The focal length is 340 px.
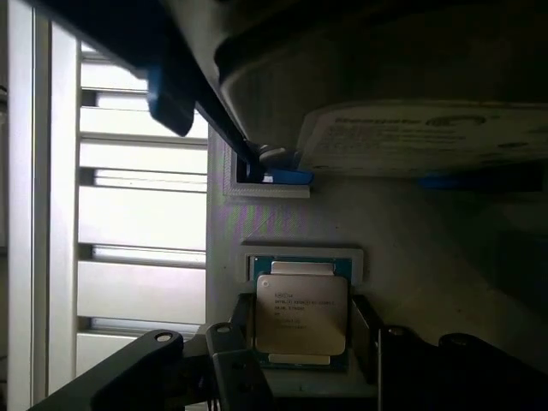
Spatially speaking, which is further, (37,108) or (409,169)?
(37,108)

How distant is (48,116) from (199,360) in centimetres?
15.2

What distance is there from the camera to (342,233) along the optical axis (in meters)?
0.16

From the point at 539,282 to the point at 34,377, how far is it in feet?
0.82

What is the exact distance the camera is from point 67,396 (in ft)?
0.24

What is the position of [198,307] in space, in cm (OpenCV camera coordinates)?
(-3.9, 5.1, 17.5)

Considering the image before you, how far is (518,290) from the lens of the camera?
15.0 cm

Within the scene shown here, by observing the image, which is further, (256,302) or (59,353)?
(59,353)

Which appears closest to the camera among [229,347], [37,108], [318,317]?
[229,347]

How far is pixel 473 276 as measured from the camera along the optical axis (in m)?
0.16

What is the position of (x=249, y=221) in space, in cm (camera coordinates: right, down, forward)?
(-1.2, 0.6, 16.5)

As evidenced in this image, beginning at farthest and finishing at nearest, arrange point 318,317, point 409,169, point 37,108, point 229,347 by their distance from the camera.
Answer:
point 37,108, point 318,317, point 409,169, point 229,347

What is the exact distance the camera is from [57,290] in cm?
17.7

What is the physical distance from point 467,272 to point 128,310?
173mm

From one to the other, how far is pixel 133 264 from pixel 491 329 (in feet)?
0.60

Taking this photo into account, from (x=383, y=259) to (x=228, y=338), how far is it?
9.3cm

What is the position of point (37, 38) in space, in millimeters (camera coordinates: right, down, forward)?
(-119, -86, 168)

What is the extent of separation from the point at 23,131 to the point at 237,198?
11.5cm

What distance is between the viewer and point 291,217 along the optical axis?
0.16m

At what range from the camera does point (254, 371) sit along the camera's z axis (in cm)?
8.1

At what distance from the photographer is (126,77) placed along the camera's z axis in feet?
0.56

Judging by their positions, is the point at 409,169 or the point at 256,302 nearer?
the point at 409,169

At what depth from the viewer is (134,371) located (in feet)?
0.28
